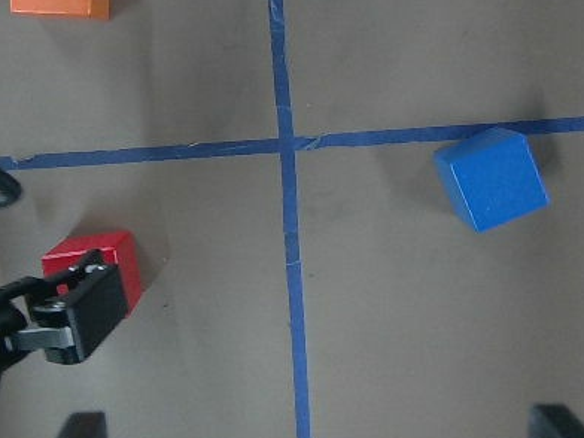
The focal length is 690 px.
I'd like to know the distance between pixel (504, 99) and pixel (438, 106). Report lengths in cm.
My estimate is 4.4 cm.
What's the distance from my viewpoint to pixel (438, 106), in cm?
About 47.2 cm from the camera.
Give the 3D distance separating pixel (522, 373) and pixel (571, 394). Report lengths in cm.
It's about 4.0 cm.
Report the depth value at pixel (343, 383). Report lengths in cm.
About 51.2 cm.
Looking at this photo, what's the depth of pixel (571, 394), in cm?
Depth: 51.9 cm.
